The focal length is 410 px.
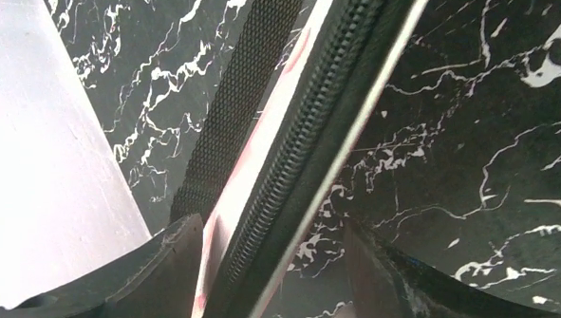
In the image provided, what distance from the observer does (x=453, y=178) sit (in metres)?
0.273

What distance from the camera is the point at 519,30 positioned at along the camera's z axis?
0.756 ft

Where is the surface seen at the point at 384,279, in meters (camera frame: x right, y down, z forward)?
(0.023, 0.027, 0.091)

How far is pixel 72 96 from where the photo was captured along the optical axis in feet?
2.029

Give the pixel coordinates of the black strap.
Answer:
(249, 86)

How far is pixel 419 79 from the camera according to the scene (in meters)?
0.275

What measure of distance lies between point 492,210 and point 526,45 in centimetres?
10.1

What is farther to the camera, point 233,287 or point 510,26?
point 510,26

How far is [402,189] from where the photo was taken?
301mm

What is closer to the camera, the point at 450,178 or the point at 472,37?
the point at 472,37

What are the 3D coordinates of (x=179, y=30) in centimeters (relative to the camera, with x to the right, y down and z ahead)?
(-10.5, -13.3, 43.3)

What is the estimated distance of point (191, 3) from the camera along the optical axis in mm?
410

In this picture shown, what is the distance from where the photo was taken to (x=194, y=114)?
0.449m

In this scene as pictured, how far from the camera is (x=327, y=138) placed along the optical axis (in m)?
0.107

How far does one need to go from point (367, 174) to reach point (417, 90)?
7.4 cm

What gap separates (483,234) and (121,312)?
0.834 feet

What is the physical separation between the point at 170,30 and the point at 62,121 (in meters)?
0.260

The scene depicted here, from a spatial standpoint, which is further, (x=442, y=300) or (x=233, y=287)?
(x=233, y=287)
